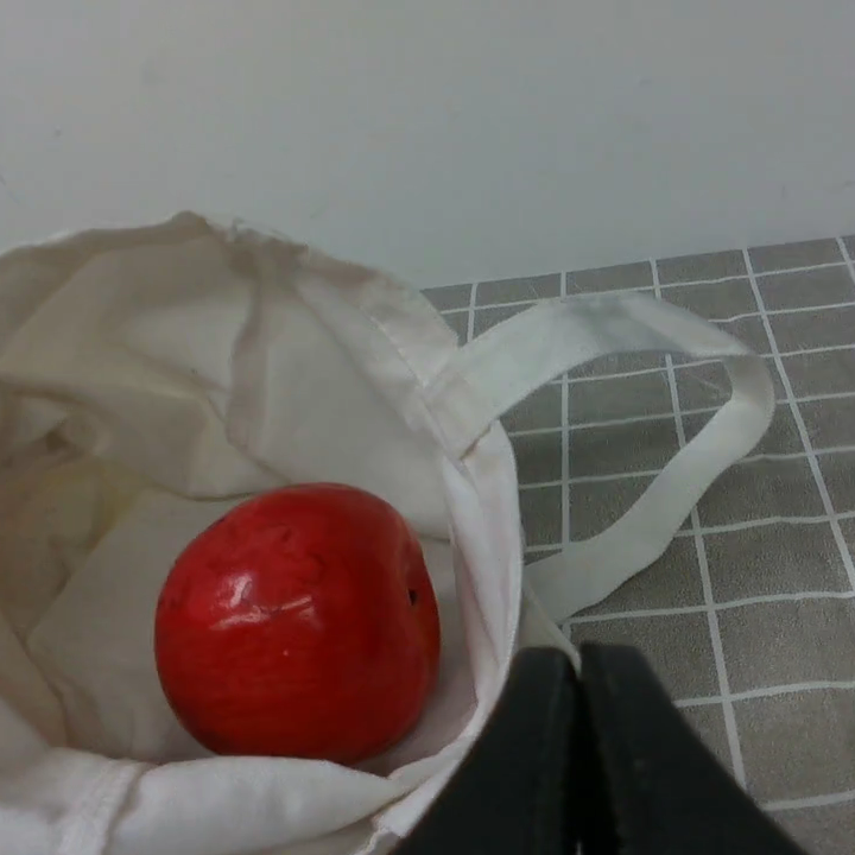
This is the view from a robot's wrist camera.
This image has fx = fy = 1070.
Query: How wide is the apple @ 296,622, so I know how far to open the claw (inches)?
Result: roughly 3.1 inches
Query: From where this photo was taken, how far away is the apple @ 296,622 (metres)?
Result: 0.279 metres from the camera.
